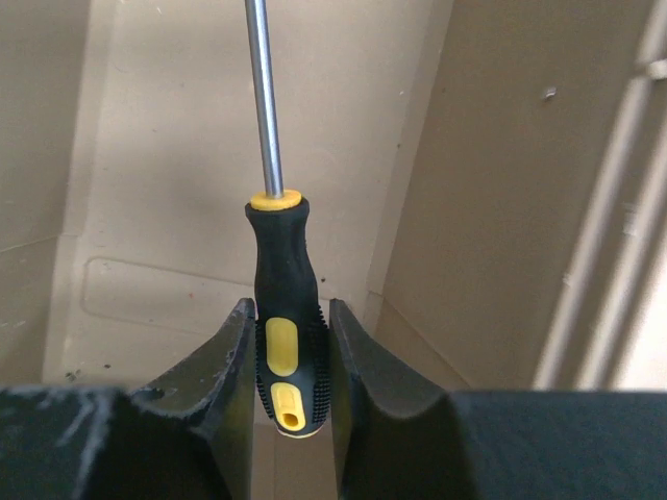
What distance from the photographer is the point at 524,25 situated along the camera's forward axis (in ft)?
0.570

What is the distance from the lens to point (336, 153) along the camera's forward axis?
0.265m

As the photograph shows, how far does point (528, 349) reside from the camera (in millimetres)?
136

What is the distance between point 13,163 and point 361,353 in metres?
0.179

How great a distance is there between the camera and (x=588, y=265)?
0.399 feet

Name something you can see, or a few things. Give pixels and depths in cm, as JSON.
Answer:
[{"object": "screwdriver", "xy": [285, 302], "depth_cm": 13.1}, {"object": "metal shaft", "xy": [260, 94], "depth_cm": 12.0}, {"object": "case floor", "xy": [161, 282], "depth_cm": 26.5}]

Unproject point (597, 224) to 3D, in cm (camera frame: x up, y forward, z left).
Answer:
(0.7, 12.1, -6.8)

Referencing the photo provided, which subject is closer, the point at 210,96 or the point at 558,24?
the point at 558,24

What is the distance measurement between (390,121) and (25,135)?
188mm

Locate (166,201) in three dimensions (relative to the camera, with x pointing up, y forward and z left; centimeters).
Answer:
(2.8, 25.6, 9.8)

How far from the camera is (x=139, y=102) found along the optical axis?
243 millimetres

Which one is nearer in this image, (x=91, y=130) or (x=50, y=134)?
(x=50, y=134)

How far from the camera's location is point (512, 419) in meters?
0.034

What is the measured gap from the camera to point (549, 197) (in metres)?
0.140

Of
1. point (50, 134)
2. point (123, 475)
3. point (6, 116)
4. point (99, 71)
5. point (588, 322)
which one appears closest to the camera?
point (123, 475)

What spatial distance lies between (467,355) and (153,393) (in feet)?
0.418

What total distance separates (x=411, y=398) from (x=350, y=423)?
0.045ft

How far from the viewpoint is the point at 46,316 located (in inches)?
9.68
